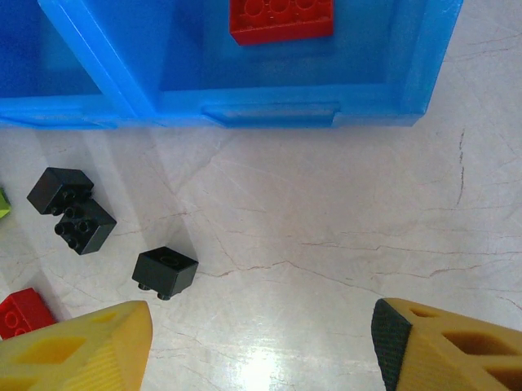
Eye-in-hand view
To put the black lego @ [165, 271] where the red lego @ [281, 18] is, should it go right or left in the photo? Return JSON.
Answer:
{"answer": "right"}
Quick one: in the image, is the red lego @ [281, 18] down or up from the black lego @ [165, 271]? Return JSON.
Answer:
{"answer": "up"}
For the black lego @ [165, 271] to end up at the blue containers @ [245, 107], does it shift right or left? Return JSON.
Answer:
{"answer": "right"}
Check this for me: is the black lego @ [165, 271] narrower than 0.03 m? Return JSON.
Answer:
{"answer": false}
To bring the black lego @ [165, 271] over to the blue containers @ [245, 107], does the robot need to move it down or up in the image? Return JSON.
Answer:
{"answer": "up"}
